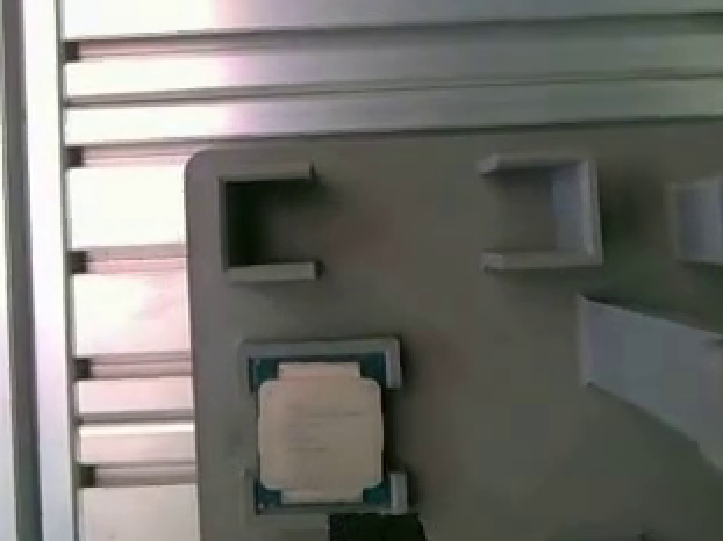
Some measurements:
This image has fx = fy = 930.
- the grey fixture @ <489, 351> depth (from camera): 343 mm
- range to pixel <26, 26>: 338 mm
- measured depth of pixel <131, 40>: 342 mm
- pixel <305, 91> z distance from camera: 344 mm
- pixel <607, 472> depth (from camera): 347 mm
